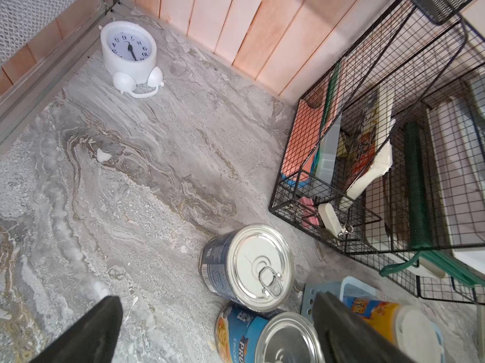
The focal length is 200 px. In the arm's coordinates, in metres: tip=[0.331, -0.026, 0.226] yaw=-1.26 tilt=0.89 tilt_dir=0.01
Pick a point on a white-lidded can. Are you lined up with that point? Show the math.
White-lidded can: pixel (245, 265)
Spot straight below the gripper: (163, 280)
Offset right in the picture ≈ 0.074 m
Offset up in the picture ≈ 0.016 m
Picture right, in the arm's axes = (cos(yaw), sin(yaw)) = (cos(-1.26), sin(-1.26)) = (0.306, -0.952)
Picture up, in the arm's axes = (-sin(yaw), cos(yaw)) = (0.952, 0.306)
Move = offset right × picture right + offset up × picture up = 0.074 × (0.306, -0.952) + 0.016 × (0.952, 0.306) = (0.038, -0.066) m
Goal = tip + move = (0.331, -0.026) + (0.038, -0.066) = (0.369, -0.092) m
Distance to move = √(0.038² + (-0.066)²) = 0.076 m
Lined up (within 0.02 m)? 0.076 ≥ 0.02, so no
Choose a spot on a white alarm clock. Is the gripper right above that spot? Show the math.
White alarm clock: pixel (128, 44)
Spot straight below the gripper: (163, 280)
Offset right in the picture ≈ -0.094 m
Offset up in the picture ≈ 0.340 m
Picture right, in the arm's axes = (cos(yaw), sin(yaw)) = (cos(-1.26), sin(-1.26)) = (0.306, -0.952)
Picture up, in the arm's axes = (-sin(yaw), cos(yaw)) = (0.952, 0.306)
Move = offset right × picture right + offset up × picture up = -0.094 × (0.306, -0.952) + 0.340 × (0.952, 0.306) = (0.295, 0.194) m
Goal = tip + move = (0.331, -0.026) + (0.295, 0.194) = (0.626, 0.168) m
Distance to move = √(0.295² + 0.194²) = 0.353 m
Lined up (within 0.02 m)? 0.353 ≥ 0.02, so no
